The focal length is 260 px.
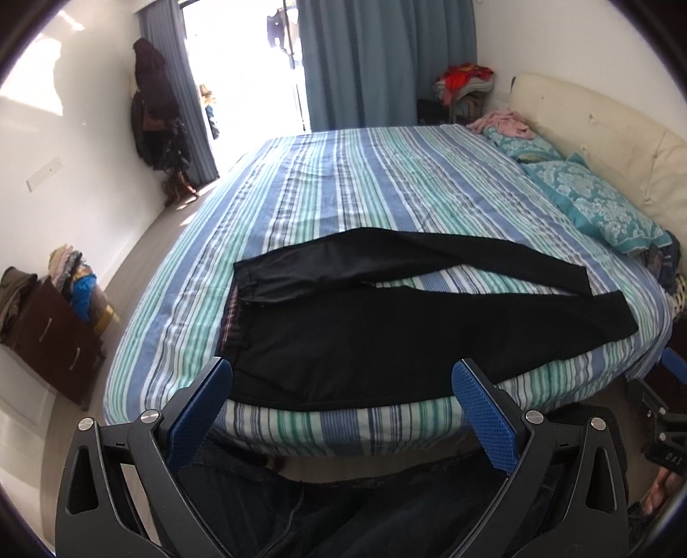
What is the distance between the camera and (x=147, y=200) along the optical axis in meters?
2.08

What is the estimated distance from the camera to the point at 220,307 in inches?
20.34

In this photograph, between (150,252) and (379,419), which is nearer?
(379,419)

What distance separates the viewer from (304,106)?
8.751ft

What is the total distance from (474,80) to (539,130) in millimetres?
1176

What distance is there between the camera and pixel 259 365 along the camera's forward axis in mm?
388

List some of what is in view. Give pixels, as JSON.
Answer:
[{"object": "striped bed", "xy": [343, 192]}, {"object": "dark dresser", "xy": [48, 331]}]

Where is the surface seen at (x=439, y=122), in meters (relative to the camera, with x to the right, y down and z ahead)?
(1.029, -1.690, 2.260)

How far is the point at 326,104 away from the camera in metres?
2.32

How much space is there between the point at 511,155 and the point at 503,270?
1.05 meters

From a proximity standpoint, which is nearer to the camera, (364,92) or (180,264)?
(180,264)

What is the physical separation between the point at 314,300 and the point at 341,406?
0.680 ft

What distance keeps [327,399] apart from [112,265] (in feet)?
7.71

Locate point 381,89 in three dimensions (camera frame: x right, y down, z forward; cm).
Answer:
(41.2, -193.1, 208.3)

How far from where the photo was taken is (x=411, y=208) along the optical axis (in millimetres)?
785

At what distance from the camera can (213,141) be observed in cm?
249.7

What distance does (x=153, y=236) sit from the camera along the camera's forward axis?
79.19 inches

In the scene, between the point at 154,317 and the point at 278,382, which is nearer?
the point at 278,382
